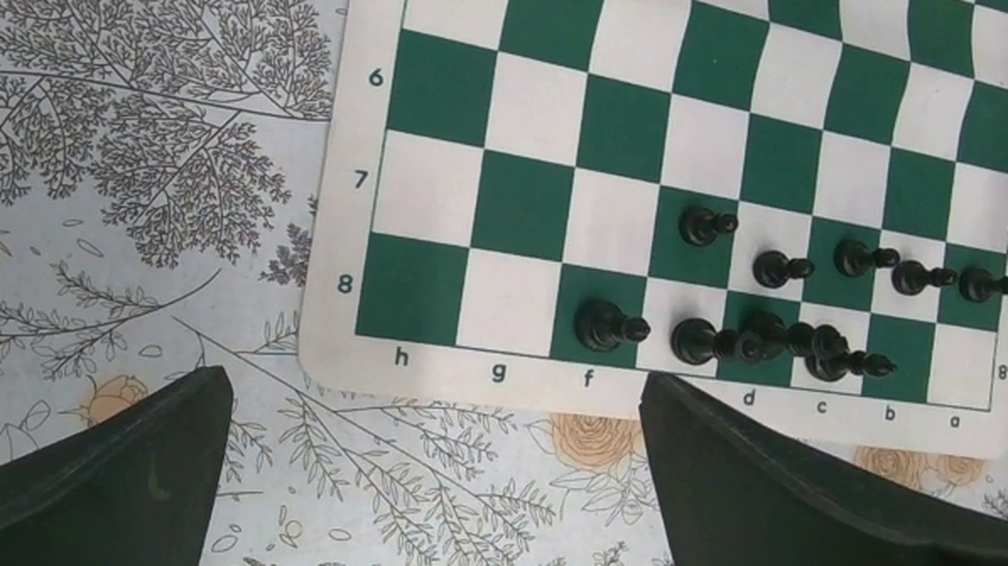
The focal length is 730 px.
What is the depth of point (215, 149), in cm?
24.6
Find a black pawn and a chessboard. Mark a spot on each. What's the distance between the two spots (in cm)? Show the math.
Black pawn: pixel (706, 225), depth ≈ 28.5 cm
Chessboard: pixel (701, 87), depth ≈ 29.3 cm
Gap in the image plane ≈ 5.7 cm
Depth gap = 29.3 − 28.5 = 0.8 cm
Straight-line distance = √(gap in the image plane² + depth gap²) = √(5.7² + 0.8²) = 5.8 cm
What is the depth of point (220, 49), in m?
0.25
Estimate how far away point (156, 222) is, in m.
0.24
